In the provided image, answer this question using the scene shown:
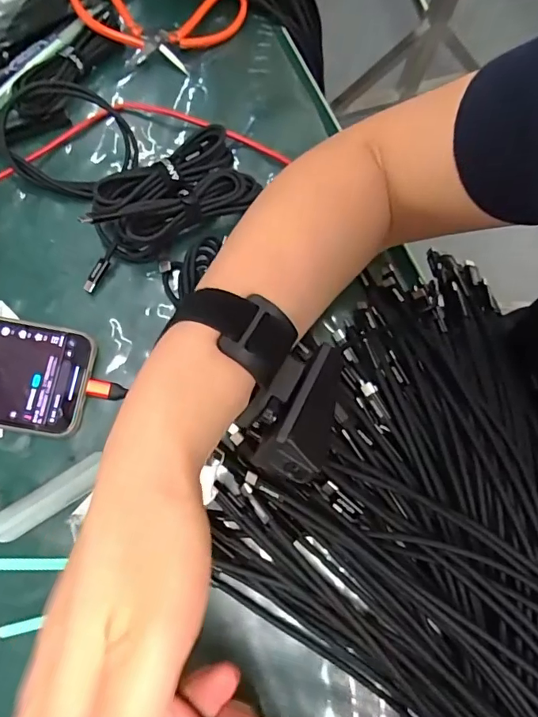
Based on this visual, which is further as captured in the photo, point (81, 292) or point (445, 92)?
point (81, 292)

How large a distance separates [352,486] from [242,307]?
0.14m

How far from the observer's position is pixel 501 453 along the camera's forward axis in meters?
0.28

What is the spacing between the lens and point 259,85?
0.39 meters

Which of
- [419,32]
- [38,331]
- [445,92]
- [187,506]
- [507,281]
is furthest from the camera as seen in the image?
[419,32]

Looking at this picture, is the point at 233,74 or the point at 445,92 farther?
the point at 233,74

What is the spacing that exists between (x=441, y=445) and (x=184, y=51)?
14.24 inches

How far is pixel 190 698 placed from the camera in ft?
0.65

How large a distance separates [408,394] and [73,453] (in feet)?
0.72

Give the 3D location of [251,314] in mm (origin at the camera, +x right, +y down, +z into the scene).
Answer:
(-9, -20, 210)

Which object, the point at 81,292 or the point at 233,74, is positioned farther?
the point at 233,74

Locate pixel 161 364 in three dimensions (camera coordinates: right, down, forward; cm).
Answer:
(-4.6, 0.2, 19.5)

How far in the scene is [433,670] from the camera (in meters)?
0.26

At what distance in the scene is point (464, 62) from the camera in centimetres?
126.2

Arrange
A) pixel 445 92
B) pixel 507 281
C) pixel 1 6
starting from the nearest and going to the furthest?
1. pixel 445 92
2. pixel 1 6
3. pixel 507 281

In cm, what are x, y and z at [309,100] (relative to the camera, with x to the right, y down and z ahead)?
(3.0, -20.7, 37.9)

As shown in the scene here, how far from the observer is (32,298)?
0.33 metres

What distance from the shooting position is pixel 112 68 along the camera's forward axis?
377mm

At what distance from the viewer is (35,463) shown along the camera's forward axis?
0.30m

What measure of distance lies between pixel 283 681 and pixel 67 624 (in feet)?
0.60

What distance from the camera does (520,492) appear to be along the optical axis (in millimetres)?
276

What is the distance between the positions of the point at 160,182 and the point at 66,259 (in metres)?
0.09

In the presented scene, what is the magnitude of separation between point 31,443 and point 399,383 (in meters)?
0.25
